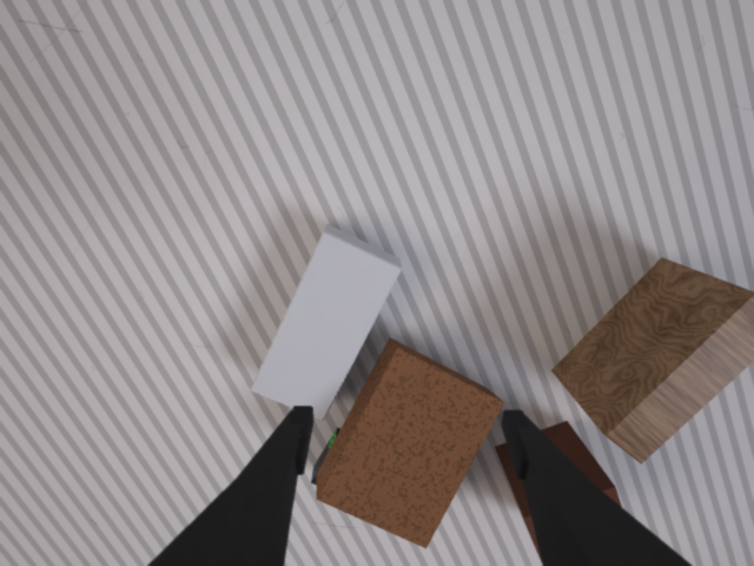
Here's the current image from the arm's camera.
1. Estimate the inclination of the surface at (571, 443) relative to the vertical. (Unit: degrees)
0°
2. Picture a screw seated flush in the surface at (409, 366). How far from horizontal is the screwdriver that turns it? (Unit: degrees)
77°
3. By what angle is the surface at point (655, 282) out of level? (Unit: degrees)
90°
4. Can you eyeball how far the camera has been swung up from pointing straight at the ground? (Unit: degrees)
16°
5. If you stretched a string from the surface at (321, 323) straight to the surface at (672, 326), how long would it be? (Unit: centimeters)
17 centimeters
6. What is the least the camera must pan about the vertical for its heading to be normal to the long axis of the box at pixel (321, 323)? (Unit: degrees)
64°
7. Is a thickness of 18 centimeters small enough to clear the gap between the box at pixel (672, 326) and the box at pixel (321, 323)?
no
